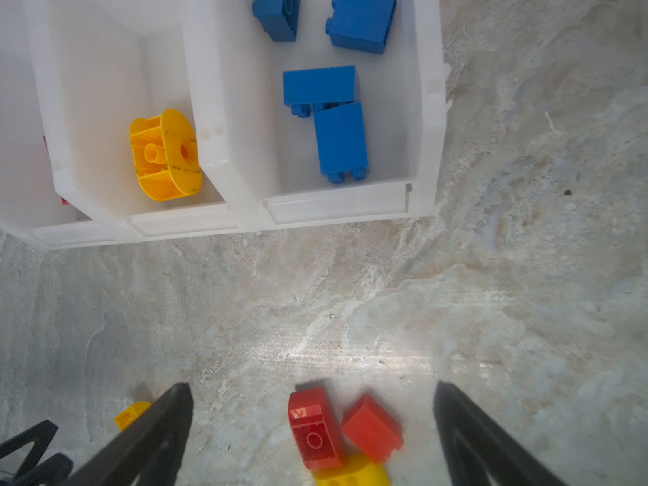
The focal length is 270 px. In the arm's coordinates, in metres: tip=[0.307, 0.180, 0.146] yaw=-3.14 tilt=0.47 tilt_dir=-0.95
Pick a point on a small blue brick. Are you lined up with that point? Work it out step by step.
Small blue brick: at (273, 15)
Spot straight below the gripper: (357, 295)
Gap right in the picture ≈ -0.054 m
Gap up in the picture ≈ 0.184 m
Picture right, in the arm's axes = (cos(yaw), sin(yaw)) = (cos(-3.14), sin(-3.14)) = (-1.000, -0.002)
Picture up, in the arm's axes = (-sin(yaw), cos(yaw)) = (0.002, -1.000)
Move = gap right * picture right + gap up * picture up = -0.054 * (-1.000, -0.002) + 0.184 * (0.002, -1.000) = (0.054, -0.184) m
New position = tip + move = (0.307, 0.180) + (0.054, -0.184) = (0.361, -0.004) m
Distance to move = sqrt(0.054^2 + (-0.184)^2) = 0.192 m
Lined up (within 0.02 m)? 0.192 >= 0.02, so no
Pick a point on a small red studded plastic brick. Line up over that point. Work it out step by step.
Small red studded plastic brick: at (370, 427)
Spot straight below the gripper: (357, 295)
Gap right in the picture ≈ 0.013 m
Gap up in the picture ≈ -0.095 m
Picture right, in the arm's axes = (cos(yaw), sin(yaw)) = (cos(-3.14), sin(-3.14)) = (-1.000, -0.002)
Picture up, in the arm's axes = (-sin(yaw), cos(yaw)) = (0.002, -1.000)
Move = gap right * picture right + gap up * picture up = 0.013 * (-1.000, -0.002) + (-0.095) * (0.002, -1.000) = (-0.013, 0.095) m
New position = tip + move = (0.307, 0.180) + (-0.013, 0.095) = (0.294, 0.275) m
Distance to move = sqrt((-0.013)^2 + 0.095^2) = 0.096 m
Lined up before the move (within 0.02 m)? 0.096 >= 0.02, so no
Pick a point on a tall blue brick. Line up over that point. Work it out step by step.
Tall blue brick: at (359, 24)
Spot straight below the gripper: (357, 295)
Gap right in the picture ≈ 0.001 m
Gap up in the picture ≈ 0.179 m
Picture right, in the arm's axes = (cos(yaw), sin(yaw)) = (cos(-3.14), sin(-3.14)) = (-1.000, -0.002)
Picture up, in the arm's axes = (-sin(yaw), cos(yaw)) = (0.002, -1.000)
Move = gap right * picture right + gap up * picture up = 0.001 * (-1.000, -0.002) + 0.179 * (0.002, -1.000) = (-0.001, -0.179) m
New position = tip + move = (0.307, 0.180) + (-0.001, -0.179) = (0.306, 0.001) m
Distance to move = sqrt((-0.001)^2 + (-0.179)^2) = 0.179 m
Lined up before the move (within 0.02 m)? 0.179 >= 0.02, so no
